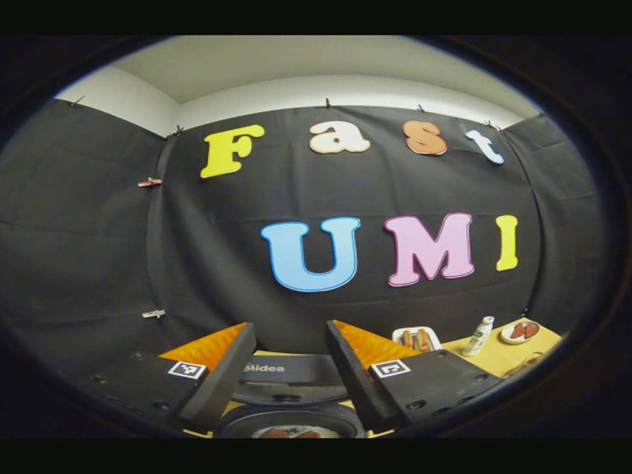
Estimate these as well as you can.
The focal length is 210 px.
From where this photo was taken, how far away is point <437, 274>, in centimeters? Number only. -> 67.3
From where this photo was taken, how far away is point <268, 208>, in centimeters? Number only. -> 73.1
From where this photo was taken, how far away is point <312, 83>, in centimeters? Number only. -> 77.7
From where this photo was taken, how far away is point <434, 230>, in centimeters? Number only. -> 67.6
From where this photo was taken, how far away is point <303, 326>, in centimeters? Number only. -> 70.5
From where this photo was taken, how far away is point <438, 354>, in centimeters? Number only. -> 7.1
